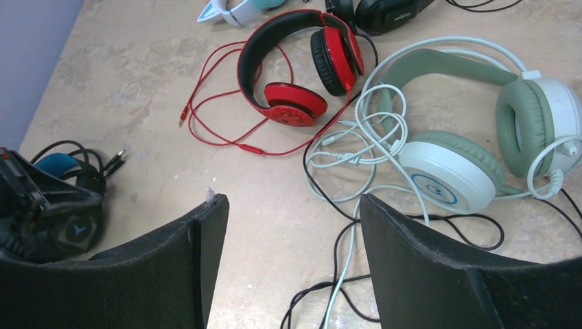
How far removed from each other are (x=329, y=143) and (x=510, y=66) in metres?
0.251

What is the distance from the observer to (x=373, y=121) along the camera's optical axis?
37.9 cm

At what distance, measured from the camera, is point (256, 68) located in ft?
1.567

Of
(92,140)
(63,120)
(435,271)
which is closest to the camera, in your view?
(435,271)

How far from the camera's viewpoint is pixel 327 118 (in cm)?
43.0

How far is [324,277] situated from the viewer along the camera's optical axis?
373 mm

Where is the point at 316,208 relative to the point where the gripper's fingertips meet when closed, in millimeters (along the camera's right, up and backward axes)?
(28, -37, -250)

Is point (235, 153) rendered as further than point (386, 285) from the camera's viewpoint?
Yes

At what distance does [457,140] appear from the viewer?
0.912ft

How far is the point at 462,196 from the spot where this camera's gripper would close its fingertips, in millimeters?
205

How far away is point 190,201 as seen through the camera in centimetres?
45.9

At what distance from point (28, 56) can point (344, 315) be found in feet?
2.671

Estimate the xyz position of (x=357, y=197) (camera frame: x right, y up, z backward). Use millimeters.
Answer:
(79, -36, -388)

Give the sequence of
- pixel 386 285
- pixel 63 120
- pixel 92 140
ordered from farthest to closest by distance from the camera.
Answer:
1. pixel 63 120
2. pixel 92 140
3. pixel 386 285

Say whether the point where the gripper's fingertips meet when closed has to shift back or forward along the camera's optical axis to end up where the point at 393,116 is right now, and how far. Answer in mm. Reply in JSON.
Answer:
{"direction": "forward", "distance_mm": 189}

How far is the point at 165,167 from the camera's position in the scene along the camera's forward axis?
49.0 cm

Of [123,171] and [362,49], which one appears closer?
[362,49]

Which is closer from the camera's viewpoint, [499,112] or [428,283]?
[428,283]

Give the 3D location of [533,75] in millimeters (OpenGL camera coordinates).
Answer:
(245, 98, -304)

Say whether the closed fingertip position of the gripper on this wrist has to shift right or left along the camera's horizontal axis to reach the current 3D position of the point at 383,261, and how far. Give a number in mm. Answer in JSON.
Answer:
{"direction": "right", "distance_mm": 34}

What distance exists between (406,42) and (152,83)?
1.463ft

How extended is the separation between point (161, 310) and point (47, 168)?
21.61 inches

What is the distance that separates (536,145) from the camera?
0.866 feet

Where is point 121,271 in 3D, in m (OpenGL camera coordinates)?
(-0.036, -0.021, -0.060)

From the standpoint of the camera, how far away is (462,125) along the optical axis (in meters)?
0.374

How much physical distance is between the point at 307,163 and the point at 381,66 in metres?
0.165

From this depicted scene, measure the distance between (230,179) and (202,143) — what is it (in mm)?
84
